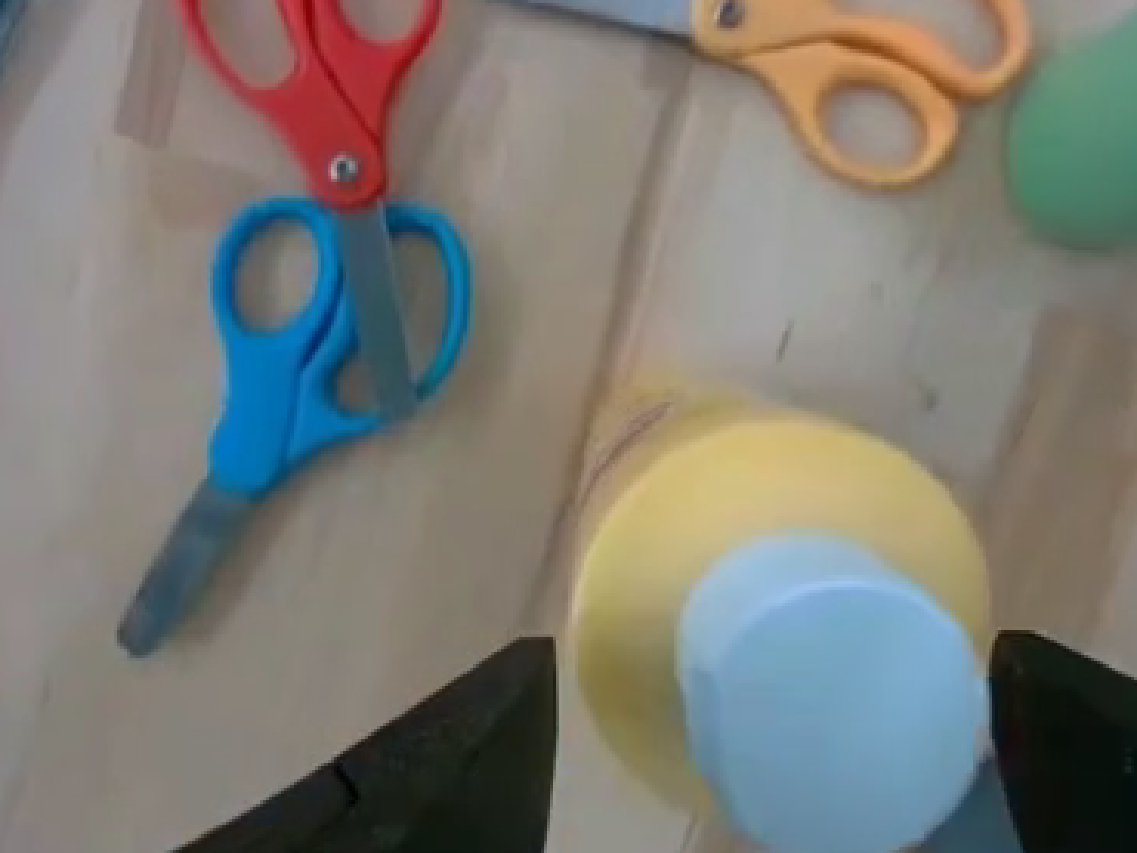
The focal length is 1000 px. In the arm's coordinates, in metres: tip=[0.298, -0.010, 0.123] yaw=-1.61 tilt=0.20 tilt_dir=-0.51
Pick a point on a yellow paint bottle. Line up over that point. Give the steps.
Yellow paint bottle: at (777, 662)
Spot straight below the gripper: (778, 676)
Gap right in the picture ≈ -0.004 m
Gap up in the picture ≈ 0.009 m
Picture right, in the arm's axes = (cos(yaw), sin(yaw)) = (cos(-1.61), sin(-1.61)) = (-0.039, -0.999)
Picture up, in the arm's axes = (-sin(yaw), cos(yaw)) = (0.999, -0.039)
Move = gap right · picture right + gap up · picture up = -0.004 · (-0.039, -0.999) + 0.009 · (0.999, -0.039) = (0.009, 0.004) m
Target = tip + move = (0.298, -0.010) + (0.009, 0.004) = (0.307, -0.006) m
Distance to move = √(0.009² + 0.004²) = 0.010 m
Lined up before moving (within 0.02 m)? 0.010 < 0.02, so yes
